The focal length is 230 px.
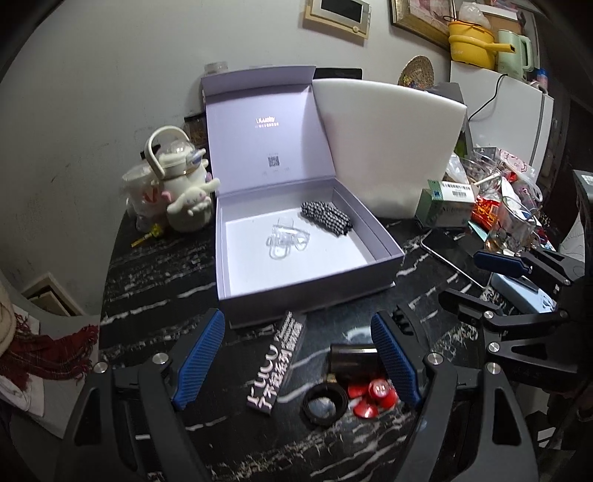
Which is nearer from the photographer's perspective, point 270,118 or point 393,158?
point 393,158

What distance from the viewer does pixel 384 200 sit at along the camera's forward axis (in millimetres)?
390

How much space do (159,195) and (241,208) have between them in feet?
0.503

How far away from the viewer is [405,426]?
157 millimetres

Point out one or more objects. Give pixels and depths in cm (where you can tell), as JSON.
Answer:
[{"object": "dark little bottle", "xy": [352, 362], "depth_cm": 18.1}, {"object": "open lilac box", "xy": [308, 293], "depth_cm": 24.8}, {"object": "red scarf", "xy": [48, 352]}, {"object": "cream toy kettle", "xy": [178, 185], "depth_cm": 31.9}, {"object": "black ring", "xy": [324, 406]}]

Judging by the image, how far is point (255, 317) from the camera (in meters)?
0.253

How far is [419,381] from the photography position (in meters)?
0.062

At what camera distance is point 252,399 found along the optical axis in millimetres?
176

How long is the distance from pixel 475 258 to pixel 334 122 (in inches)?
12.93

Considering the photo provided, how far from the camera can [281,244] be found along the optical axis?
35.7cm

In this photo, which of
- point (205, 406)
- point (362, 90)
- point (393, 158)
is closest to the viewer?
point (205, 406)

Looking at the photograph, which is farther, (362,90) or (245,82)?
(245,82)

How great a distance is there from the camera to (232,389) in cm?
20.0

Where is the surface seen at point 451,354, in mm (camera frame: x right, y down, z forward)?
(189, 125, 207)

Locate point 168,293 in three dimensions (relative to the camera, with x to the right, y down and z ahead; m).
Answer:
(-0.186, 0.063, 0.293)

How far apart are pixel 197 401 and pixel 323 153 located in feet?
1.424

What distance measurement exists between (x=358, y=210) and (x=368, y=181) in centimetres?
7.5

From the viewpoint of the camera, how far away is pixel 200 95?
442 millimetres
